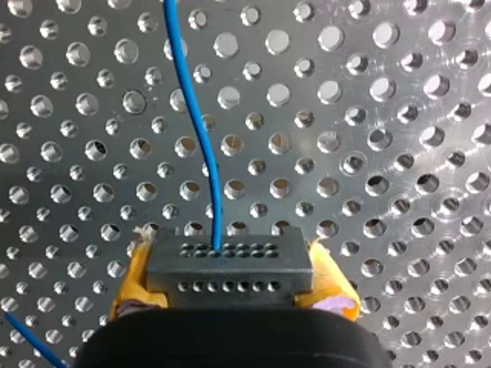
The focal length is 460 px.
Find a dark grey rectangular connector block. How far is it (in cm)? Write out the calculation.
Position in the image: (249, 275)
Endpoints: (148, 268), (310, 268)
Size in pixels = 310 - 148 = 162 px
Actual size ≈ 4.0 cm
Distance = focal length × actual size / size in pixels = 460 × 4.0 / 162 = 11.4 cm
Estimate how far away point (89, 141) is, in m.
0.201
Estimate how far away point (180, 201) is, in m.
0.208
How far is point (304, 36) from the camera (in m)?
0.177
